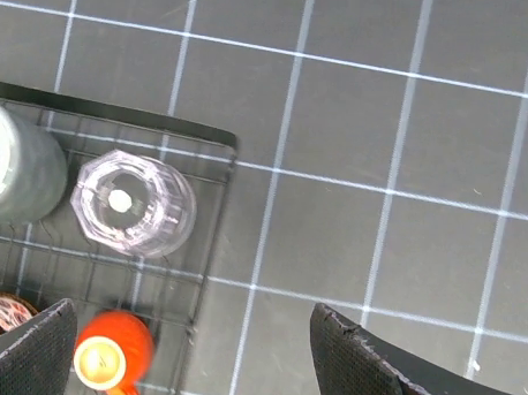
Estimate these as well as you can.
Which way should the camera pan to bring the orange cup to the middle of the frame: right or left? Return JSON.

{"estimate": "left"}

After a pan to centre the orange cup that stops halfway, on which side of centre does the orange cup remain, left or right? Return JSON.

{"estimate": "left"}

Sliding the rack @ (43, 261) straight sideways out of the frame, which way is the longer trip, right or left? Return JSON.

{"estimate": "right"}

